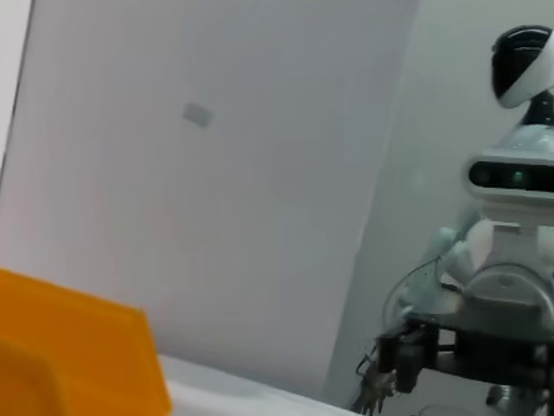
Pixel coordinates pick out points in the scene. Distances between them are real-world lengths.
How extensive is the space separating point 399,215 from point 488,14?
666 millimetres

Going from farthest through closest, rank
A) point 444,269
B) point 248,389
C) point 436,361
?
point 444,269
point 248,389
point 436,361

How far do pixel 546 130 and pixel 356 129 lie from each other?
126.3cm

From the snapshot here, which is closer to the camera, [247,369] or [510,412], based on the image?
[247,369]

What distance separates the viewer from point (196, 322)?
89.6 centimetres

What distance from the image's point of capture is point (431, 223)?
258.0 centimetres

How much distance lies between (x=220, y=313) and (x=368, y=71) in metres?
0.30

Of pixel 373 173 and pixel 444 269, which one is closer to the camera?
pixel 373 173

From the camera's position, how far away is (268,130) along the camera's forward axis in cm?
86.0

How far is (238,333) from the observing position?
89.6 centimetres

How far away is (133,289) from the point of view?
2.937ft

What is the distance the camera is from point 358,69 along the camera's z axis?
843mm

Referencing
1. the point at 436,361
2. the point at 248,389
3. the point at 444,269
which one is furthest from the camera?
the point at 444,269

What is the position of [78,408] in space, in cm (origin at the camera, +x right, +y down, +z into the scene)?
(-13.5, 13.7, 55.1)

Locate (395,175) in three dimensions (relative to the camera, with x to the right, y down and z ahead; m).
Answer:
(0.373, -0.104, 2.599)

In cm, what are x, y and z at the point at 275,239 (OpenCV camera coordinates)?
(-0.1, 3.4, 88.0)

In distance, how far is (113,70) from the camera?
33.78 inches

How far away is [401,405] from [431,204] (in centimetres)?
63.4

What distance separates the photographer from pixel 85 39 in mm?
854

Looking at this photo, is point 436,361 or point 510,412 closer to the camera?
point 436,361

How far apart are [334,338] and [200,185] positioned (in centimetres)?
22.3

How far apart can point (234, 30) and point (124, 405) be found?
43.8cm

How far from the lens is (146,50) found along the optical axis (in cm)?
85.3
